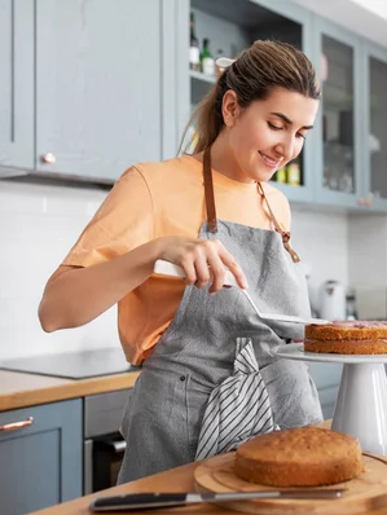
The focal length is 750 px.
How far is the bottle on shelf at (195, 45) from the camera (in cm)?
290.2
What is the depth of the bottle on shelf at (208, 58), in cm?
292.6
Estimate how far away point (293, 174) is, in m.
3.377
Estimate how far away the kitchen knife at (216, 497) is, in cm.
91.3
